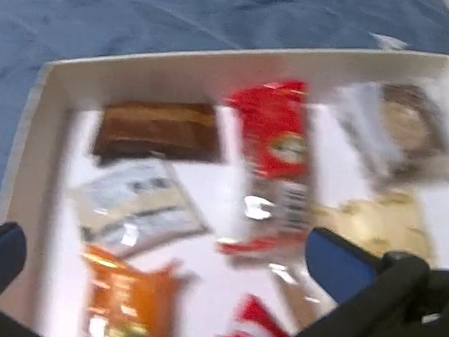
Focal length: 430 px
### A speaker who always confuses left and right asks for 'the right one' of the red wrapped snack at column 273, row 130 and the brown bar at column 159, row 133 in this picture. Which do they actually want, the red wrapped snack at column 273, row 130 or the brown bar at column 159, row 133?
the brown bar

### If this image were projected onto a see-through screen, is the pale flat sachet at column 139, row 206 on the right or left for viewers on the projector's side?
left

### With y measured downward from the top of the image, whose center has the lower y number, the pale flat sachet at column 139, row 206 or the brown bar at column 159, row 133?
the brown bar

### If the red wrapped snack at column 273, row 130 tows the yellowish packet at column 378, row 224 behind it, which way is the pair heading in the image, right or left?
left

